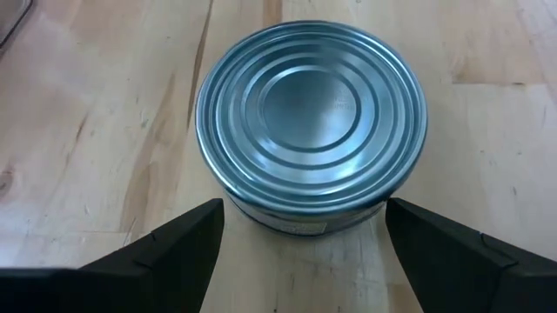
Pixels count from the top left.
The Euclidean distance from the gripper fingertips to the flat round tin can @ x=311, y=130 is 3.2 cm.
